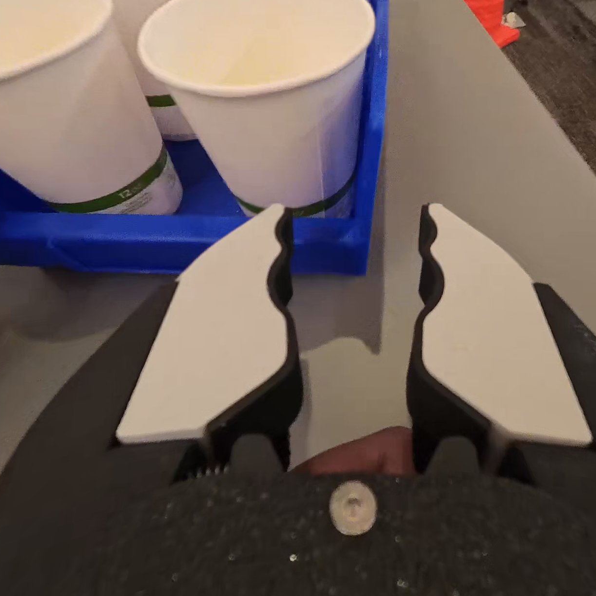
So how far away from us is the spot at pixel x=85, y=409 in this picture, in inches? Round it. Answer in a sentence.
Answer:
In camera coordinates, the spot at pixel x=85, y=409 has a depth of 3 in.
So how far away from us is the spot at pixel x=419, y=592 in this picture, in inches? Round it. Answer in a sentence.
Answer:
In camera coordinates, the spot at pixel x=419, y=592 has a depth of 2 in.
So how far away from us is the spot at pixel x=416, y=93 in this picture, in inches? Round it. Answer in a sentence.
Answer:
In camera coordinates, the spot at pixel x=416, y=93 has a depth of 11 in.
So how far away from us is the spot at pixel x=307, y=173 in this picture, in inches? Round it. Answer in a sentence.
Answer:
In camera coordinates, the spot at pixel x=307, y=173 has a depth of 6 in.
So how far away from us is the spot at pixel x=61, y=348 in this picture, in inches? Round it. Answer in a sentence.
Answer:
In camera coordinates, the spot at pixel x=61, y=348 has a depth of 9 in.
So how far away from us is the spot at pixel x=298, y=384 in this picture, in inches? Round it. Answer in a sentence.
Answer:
In camera coordinates, the spot at pixel x=298, y=384 has a depth of 3 in.
